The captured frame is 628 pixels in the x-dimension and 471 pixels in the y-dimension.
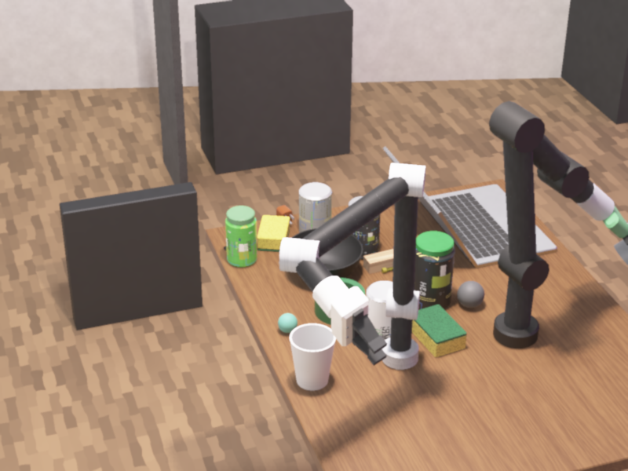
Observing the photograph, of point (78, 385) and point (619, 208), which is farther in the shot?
point (619, 208)

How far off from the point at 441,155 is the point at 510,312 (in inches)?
104.69

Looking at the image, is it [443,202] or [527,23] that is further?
[527,23]

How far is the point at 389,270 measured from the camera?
2718 millimetres

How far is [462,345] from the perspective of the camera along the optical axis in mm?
2485

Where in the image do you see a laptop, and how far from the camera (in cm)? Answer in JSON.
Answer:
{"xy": [476, 221], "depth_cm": 287.6}

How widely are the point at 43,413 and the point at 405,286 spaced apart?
1762 millimetres

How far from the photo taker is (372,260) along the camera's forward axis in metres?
2.71

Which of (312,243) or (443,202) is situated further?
(443,202)

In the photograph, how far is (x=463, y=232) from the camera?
283.6 cm

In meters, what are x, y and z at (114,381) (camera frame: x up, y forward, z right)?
(-0.452, 3.854, -0.617)

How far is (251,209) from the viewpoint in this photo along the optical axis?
270.0 centimetres

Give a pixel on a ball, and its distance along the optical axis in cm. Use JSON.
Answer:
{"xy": [470, 294], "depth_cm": 257.7}

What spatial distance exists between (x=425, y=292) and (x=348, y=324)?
0.64 metres

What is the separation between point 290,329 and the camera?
251.6 centimetres

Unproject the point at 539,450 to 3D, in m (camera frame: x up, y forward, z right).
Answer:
(-0.388, 2.245, 0.406)

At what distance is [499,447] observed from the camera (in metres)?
2.25

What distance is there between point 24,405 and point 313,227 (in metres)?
1.39

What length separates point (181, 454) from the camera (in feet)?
11.75
